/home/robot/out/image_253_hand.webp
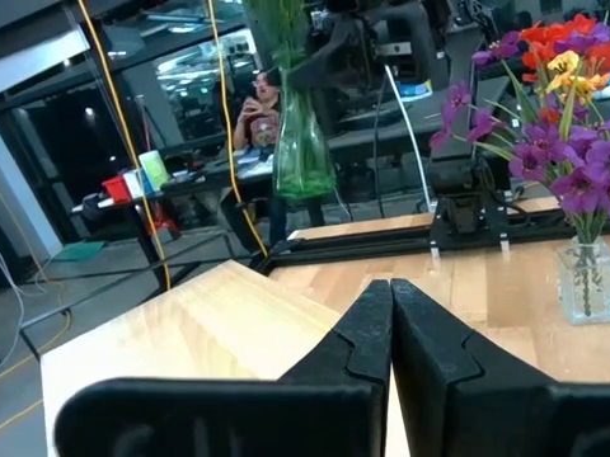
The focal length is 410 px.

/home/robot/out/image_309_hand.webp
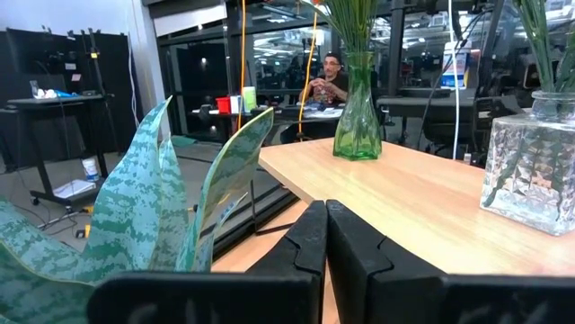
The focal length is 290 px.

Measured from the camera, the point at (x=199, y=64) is fourteen feet away.
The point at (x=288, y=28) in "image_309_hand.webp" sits twelve feet from the camera.
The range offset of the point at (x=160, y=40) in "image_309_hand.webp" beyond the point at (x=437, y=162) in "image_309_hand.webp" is thirteen feet.
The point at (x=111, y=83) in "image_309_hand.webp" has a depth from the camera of twelve feet.
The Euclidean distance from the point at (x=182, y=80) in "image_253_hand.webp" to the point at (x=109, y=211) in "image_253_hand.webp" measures five feet.
